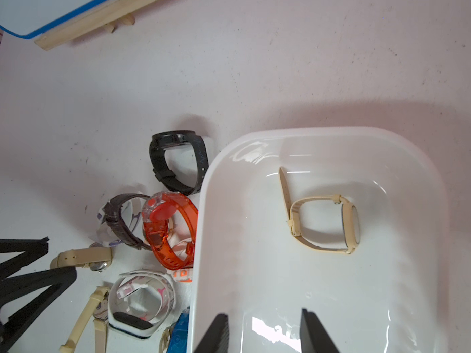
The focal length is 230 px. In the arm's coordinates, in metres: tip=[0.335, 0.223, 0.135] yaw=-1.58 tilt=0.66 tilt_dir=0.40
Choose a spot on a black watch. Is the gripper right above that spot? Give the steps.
Black watch: pixel (164, 140)
Spot straight below the gripper: (307, 273)
Error right in the picture ~ -0.136 m
Error up in the picture ~ 0.121 m
Picture right, in the arm's axes = (cos(yaw), sin(yaw)) = (cos(-1.58), sin(-1.58)) = (-0.009, -1.000)
Picture up, in the arm's axes = (-sin(yaw), cos(yaw)) = (1.000, -0.009)
Move = error right * picture right + error up * picture up = -0.136 * (-0.009, -1.000) + 0.121 * (1.000, -0.009) = (0.122, 0.135) m
New position = tip + move = (0.335, 0.223) + (0.122, 0.135) = (0.457, 0.358) m
Distance to move = sqrt(0.122**2 + 0.135**2) = 0.182 m
Lined up (within 0.02 m)? 0.182 >= 0.02, so no
